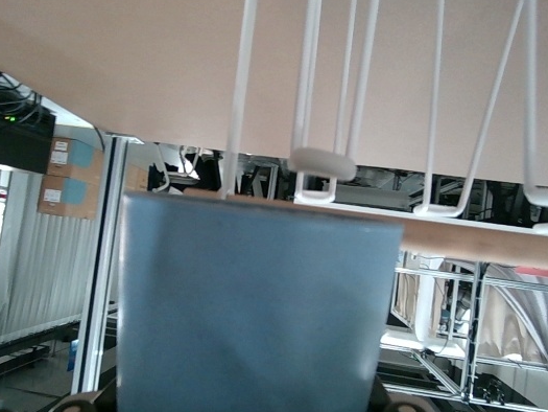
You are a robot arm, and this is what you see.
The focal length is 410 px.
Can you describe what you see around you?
A flat blue-grey rectangular object fills the lower middle of my view, close to the camera. Behind it are white metal rods with bent ends in front of a tan surface. Further back there are metal frames, stacked boxes and cables in what looks like a workshop or lab.
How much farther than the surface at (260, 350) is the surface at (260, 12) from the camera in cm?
24 centimetres
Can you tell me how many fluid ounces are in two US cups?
Two US cups hold 16 US fluid ounces.
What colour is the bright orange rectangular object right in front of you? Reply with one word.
Blue
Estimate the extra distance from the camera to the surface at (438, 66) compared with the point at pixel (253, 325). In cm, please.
27 centimetres
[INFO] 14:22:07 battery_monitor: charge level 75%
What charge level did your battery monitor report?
The battery monitor reported a charge level of 75%.
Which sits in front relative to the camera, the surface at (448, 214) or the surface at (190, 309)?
the surface at (190, 309)
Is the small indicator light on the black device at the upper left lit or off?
It is lit, glowing green.
